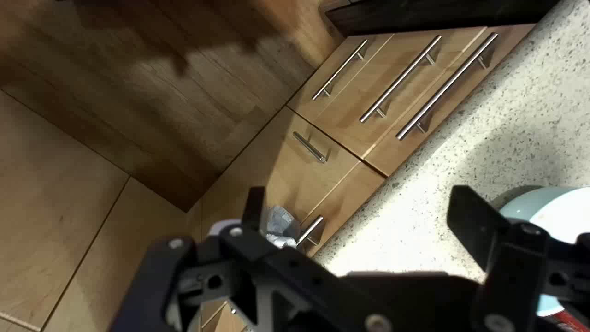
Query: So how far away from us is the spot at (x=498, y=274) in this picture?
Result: About 3.5 inches
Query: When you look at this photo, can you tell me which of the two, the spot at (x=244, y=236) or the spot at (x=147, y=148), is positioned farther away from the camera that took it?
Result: The spot at (x=147, y=148)
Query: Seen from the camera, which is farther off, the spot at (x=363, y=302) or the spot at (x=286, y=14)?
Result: The spot at (x=286, y=14)
